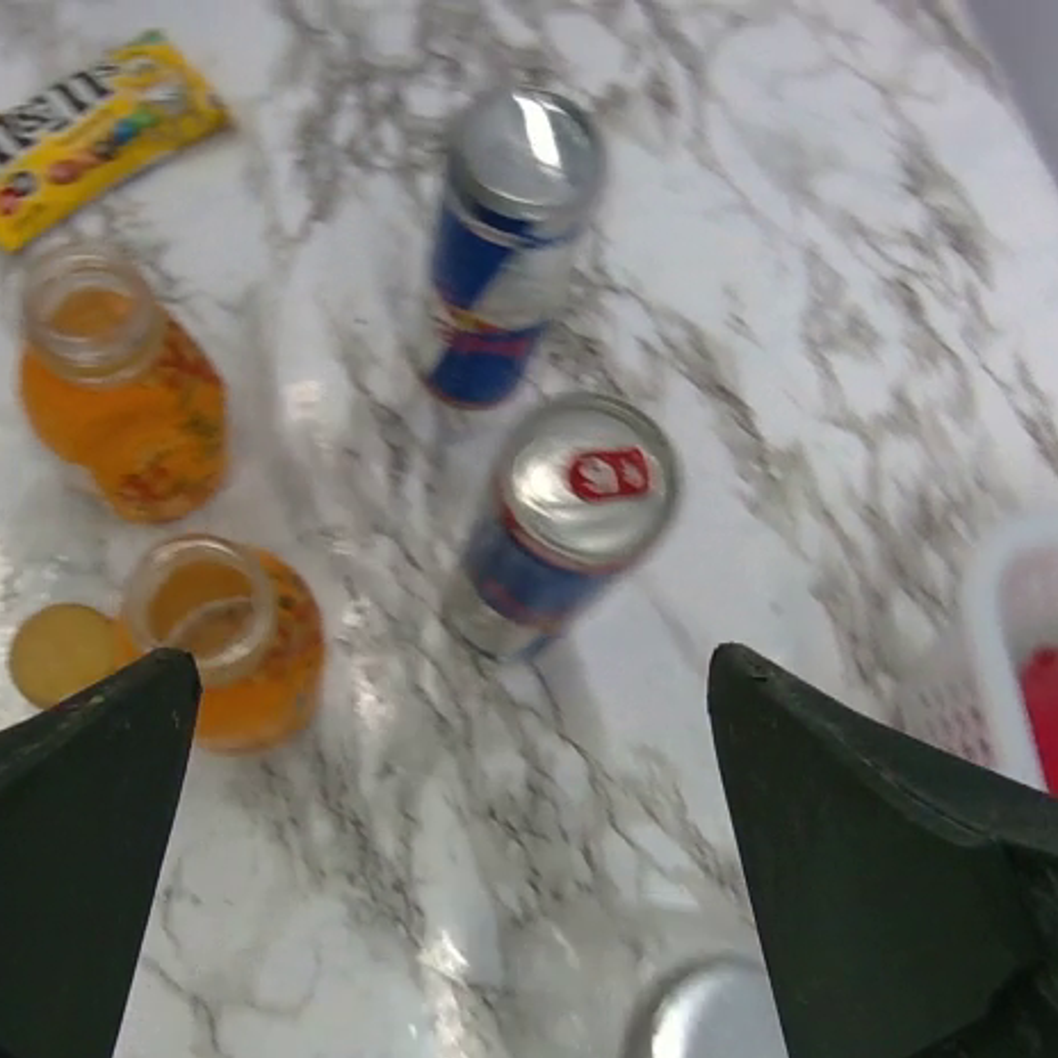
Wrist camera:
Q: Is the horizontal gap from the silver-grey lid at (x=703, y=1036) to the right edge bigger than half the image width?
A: no
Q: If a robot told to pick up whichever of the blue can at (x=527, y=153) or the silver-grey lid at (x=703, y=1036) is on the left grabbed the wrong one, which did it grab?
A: the silver-grey lid
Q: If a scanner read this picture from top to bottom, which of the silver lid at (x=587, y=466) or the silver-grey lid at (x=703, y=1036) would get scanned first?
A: the silver lid
